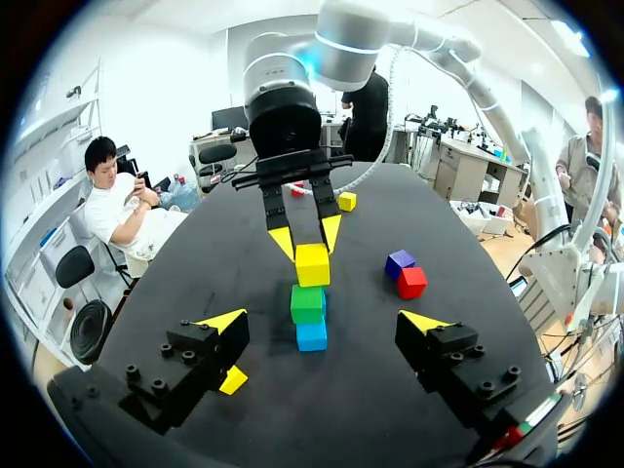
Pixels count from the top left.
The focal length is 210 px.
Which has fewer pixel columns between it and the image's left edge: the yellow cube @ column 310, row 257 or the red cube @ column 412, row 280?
the yellow cube

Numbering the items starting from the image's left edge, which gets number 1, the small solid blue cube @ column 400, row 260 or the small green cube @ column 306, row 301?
the small green cube

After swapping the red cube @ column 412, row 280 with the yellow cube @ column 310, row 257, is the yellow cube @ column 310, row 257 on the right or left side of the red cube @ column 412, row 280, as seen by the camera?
right

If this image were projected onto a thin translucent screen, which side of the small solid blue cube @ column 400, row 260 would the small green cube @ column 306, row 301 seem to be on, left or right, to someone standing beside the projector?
left

